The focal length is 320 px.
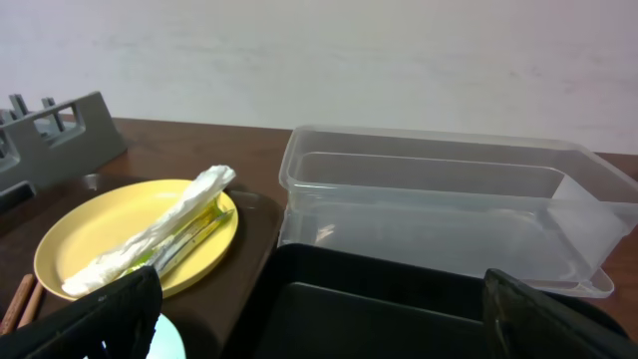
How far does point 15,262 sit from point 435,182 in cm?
45.5

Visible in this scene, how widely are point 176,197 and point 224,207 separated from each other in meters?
0.069

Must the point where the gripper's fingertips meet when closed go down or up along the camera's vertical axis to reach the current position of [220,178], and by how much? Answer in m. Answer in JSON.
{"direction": "up", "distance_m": 0.035}

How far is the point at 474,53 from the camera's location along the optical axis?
0.528 meters

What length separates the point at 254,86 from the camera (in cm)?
59.0

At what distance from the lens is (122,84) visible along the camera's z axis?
612 millimetres

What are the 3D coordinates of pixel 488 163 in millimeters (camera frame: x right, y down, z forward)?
(205, -18, 381)

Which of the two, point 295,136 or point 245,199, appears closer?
point 295,136

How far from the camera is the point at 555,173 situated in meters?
0.370

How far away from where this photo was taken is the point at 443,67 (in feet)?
1.781

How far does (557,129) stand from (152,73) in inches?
29.42

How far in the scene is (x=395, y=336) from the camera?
261 millimetres

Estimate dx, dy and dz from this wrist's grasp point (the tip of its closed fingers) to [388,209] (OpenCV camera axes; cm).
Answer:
(6.1, -0.8, 17.9)

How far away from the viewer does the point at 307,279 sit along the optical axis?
303mm

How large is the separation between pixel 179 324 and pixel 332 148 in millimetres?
234

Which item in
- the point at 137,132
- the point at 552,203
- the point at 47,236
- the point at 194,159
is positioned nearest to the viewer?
the point at 552,203

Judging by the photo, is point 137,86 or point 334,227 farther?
point 137,86

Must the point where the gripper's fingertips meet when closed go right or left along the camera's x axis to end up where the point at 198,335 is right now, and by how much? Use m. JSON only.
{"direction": "left", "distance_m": 0.093}

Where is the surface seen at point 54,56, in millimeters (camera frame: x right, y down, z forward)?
(-487, -226, 596)

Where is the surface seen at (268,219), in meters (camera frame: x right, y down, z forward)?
(-0.056, 0.049, 0.383)

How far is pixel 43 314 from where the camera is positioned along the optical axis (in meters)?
0.263

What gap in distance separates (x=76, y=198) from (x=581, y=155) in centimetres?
59.1

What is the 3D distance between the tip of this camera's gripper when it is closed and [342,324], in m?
0.196

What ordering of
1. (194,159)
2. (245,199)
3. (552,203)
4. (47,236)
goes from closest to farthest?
(552,203)
(47,236)
(245,199)
(194,159)

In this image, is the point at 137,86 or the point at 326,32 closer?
the point at 326,32

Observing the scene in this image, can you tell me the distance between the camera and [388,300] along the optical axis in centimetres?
29.0

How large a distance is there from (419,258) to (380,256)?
0.039 metres
